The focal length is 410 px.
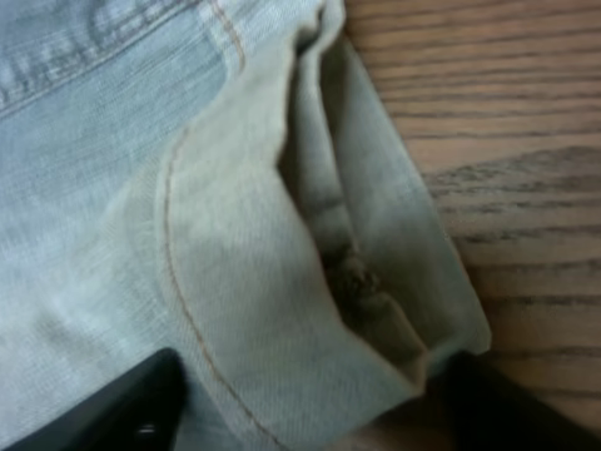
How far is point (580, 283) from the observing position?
0.312 feet

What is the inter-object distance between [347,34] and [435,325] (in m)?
0.087

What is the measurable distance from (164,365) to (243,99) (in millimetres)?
70

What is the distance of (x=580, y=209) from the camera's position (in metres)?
0.097

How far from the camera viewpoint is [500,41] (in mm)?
107

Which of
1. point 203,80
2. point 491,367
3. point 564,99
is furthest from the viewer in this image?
point 203,80

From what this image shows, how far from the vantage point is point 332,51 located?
0.377 feet

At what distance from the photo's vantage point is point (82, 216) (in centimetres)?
14.0

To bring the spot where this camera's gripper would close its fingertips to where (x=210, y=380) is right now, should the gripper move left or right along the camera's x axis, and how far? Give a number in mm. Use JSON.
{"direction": "left", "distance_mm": 23}

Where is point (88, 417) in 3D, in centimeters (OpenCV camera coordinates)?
(-3.2, 2.9, 6.3)

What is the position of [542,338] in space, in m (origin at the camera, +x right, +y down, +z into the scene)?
(0.059, 0.027, 0.096)

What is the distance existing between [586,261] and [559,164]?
25 mm

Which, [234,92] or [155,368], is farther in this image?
[234,92]

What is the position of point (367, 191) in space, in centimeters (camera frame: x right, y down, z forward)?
(1.8, -0.9, 10.8)

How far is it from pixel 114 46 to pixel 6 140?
0.057 metres

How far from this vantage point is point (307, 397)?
87 millimetres

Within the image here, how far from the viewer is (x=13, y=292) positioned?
0.146 m

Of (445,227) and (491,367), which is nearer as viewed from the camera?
(491,367)

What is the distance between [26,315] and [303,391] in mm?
108

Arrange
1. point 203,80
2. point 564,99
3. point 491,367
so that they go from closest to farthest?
point 491,367
point 564,99
point 203,80

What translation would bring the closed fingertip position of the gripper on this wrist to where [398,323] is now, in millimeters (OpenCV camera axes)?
(21, -11, 2)

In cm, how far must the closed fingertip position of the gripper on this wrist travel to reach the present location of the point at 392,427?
2.8

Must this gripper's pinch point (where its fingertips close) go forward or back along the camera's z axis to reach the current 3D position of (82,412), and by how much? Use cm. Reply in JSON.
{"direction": "back", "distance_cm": 3.1}

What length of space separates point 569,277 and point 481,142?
0.040 metres

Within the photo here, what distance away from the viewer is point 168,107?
5.26 inches

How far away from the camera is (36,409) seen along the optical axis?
0.131 meters

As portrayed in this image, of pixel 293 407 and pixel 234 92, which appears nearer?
pixel 293 407
